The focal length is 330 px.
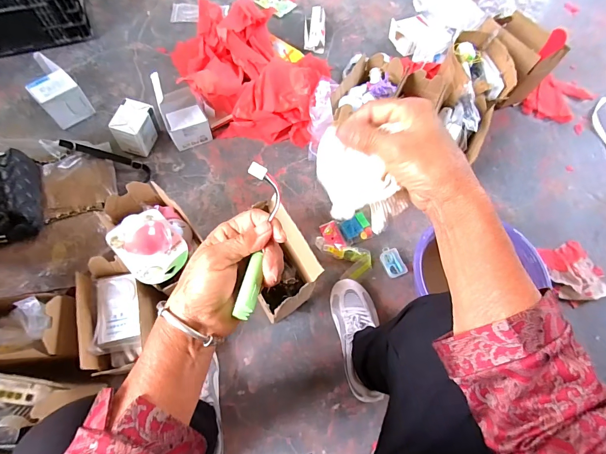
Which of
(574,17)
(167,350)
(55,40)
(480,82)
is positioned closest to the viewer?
(167,350)

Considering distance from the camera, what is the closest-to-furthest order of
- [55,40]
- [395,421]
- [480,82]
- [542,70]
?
[395,421], [480,82], [542,70], [55,40]

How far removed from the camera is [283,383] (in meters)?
0.696

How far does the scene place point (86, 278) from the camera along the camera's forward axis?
625 millimetres

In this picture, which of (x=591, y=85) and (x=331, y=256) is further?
(x=591, y=85)

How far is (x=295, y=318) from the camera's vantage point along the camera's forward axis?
2.456 ft

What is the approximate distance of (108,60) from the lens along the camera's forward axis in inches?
42.16

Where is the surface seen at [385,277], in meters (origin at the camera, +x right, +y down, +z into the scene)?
(0.200, 0.123, 0.800)

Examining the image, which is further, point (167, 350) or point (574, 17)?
point (574, 17)

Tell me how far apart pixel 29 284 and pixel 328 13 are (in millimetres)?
1222

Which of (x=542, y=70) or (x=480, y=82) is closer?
(x=480, y=82)

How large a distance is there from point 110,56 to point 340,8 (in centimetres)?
81.4

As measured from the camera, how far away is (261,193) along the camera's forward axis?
882 mm

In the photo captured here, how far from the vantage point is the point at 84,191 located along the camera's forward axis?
2.556ft

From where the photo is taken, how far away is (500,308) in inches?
10.06

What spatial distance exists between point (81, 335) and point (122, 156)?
1.633 feet

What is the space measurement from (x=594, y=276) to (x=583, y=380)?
0.805 m

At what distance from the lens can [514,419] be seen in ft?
0.831

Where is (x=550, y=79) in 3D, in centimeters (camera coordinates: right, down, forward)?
(81.8, -48.8, 110.0)

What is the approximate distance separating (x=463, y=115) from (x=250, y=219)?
2.293ft

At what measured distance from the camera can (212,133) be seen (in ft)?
3.108

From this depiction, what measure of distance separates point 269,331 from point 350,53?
3.063 feet

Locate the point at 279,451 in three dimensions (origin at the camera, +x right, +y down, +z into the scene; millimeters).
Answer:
(-45, 438, 644)
